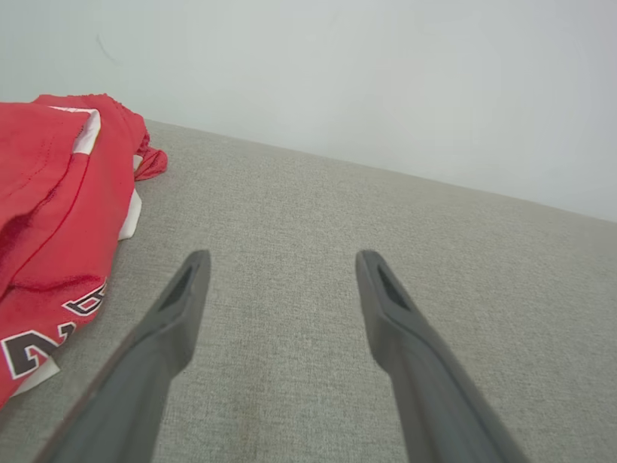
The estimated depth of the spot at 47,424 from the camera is 153 millimeters.
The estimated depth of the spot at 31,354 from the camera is 142 millimeters.
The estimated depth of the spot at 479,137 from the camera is 601 millimeters.
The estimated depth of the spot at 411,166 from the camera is 625 millimeters.
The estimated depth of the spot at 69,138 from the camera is 204 millimeters.
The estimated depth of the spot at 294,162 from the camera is 398 millimeters.
